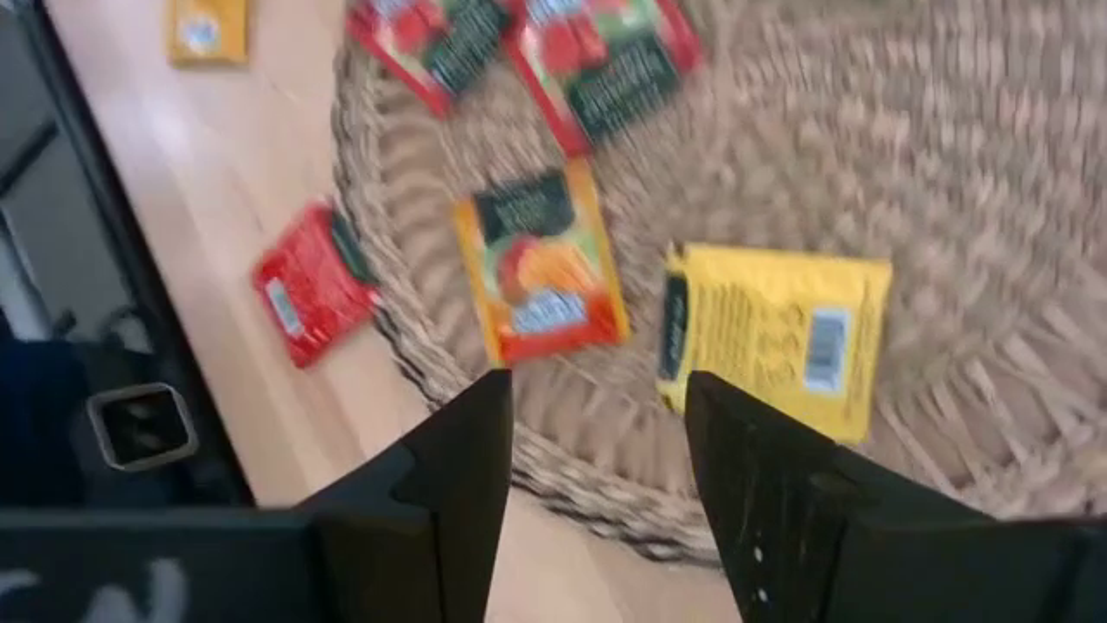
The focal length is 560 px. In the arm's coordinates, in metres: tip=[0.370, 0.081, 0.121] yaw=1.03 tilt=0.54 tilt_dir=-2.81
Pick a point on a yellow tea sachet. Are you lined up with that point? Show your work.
Yellow tea sachet: pixel (774, 312)
Going straight down, the gripper lands at: (704, 350)
Error right in the image: about 0.024 m
Error up in the image: about 0.016 m
Image right, in the arm's axes = (cos(yaw), sin(yaw)) = (cos(1.03), sin(1.03)) = (0.515, 0.857)
Image up, in the arm's axes = (-sin(yaw), cos(yaw)) = (-0.857, 0.515)
Move = error right * image right + error up * image up = 0.024 * (0.515, 0.857) + 0.016 * (-0.857, 0.515) = (-0.001, 0.029) m
Target = tip + move = (0.370, 0.081) + (-0.001, 0.029) = (0.369, 0.110) m
Length of the move = sqrt((-0.001)^2 + 0.029^2) = 0.029 m
Lined up (within 0.02 m)? 0.029 >= 0.02, so no
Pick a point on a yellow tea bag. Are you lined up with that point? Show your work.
Yellow tea bag: pixel (204, 33)
Going straight down, the gripper lands at: (704, 350)
Error right in the image: about -0.277 m
Error up in the image: about 0.170 m
Image right, in the arm's axes = (cos(yaw), sin(yaw)) = (cos(1.03), sin(1.03)) = (0.515, 0.857)
Image up, in the arm's axes = (-sin(yaw), cos(yaw)) = (-0.857, 0.515)
Move = error right * image right + error up * image up = -0.277 * (0.515, 0.857) + 0.170 * (-0.857, 0.515) = (-0.288, -0.150) m
Target = tip + move = (0.370, 0.081) + (-0.288, -0.150) = (0.082, -0.069) m
Length of the move = sqrt((-0.288)^2 + (-0.150)^2) = 0.325 m
Lined up (within 0.02 m)? 0.325 >= 0.02, so no
